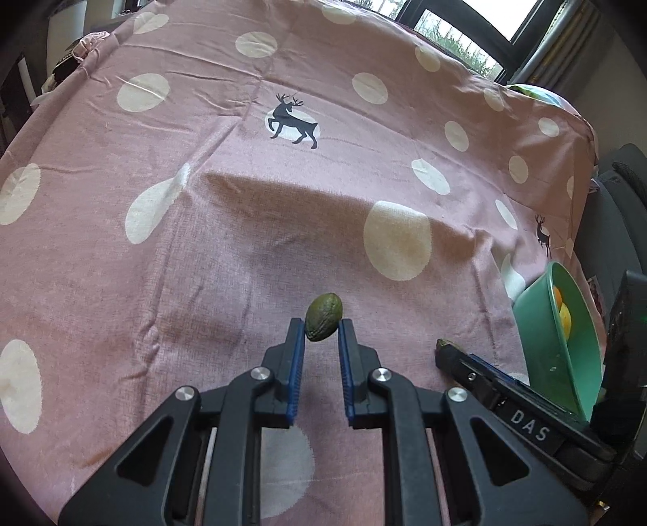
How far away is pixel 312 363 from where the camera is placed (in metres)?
0.138

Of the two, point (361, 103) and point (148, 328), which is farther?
point (361, 103)

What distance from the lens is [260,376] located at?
2.92 inches

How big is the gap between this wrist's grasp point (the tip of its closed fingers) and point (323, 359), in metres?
0.025

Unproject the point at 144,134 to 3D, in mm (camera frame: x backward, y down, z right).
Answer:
(-174, -131, -180)

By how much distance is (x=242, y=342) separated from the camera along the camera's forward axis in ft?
0.416

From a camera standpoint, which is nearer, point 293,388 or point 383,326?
point 293,388

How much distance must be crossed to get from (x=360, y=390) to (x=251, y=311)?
0.085 meters

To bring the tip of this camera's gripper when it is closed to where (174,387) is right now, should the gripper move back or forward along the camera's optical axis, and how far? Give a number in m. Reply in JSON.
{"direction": "back", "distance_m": 0.043}

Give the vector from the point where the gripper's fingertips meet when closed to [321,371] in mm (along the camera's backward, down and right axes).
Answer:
(-7, 28, -1)

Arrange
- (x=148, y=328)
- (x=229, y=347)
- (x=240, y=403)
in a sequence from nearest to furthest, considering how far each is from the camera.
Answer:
1. (x=240, y=403)
2. (x=148, y=328)
3. (x=229, y=347)

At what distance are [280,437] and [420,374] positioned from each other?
104 millimetres

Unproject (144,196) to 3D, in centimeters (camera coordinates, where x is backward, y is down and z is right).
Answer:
(-15.2, -5.3, -14.1)

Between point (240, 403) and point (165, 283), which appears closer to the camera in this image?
point (240, 403)

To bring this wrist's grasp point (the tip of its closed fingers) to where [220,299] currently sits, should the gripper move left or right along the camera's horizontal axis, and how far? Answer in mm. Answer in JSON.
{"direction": "left", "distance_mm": 57}

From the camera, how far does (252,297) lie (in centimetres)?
14.1

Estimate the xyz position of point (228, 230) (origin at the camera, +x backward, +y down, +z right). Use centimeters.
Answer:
(-14.7, -2.1, -6.0)

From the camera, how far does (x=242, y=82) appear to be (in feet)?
0.808

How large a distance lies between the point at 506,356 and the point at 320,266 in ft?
0.579

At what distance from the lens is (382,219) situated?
18.6 cm

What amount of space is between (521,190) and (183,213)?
2.069 ft

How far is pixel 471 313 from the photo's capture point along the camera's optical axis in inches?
7.33

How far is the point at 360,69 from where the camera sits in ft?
1.047

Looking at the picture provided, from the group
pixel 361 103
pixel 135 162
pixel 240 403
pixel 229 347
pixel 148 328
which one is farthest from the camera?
pixel 361 103

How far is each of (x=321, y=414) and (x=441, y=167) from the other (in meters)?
0.373

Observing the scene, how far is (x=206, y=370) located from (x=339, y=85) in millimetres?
393

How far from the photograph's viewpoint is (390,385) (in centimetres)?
7.1
